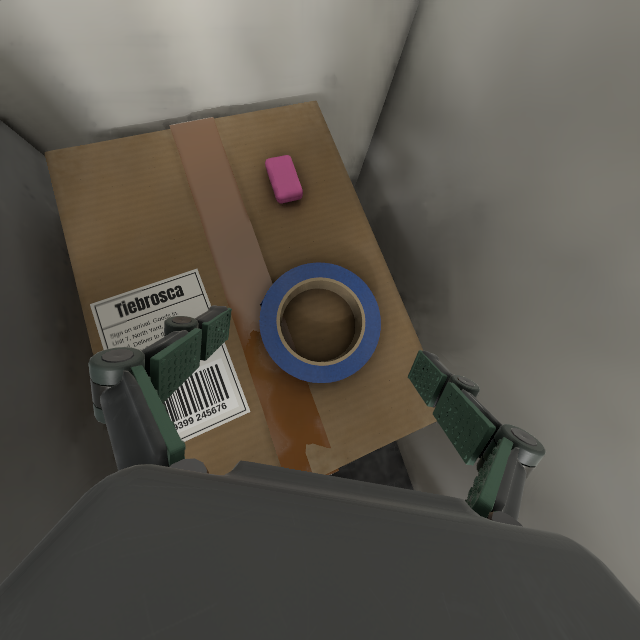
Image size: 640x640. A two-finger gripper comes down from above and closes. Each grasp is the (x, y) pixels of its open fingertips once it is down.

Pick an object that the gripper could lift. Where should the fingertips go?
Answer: [[339, 337], [374, 362]]

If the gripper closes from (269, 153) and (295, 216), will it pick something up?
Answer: Yes

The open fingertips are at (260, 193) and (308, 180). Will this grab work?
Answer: Yes

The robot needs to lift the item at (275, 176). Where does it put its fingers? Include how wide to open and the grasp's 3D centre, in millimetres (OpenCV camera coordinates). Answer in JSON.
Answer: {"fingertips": [[261, 188], [306, 179]], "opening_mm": 52, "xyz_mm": [-40, -151, 255]}

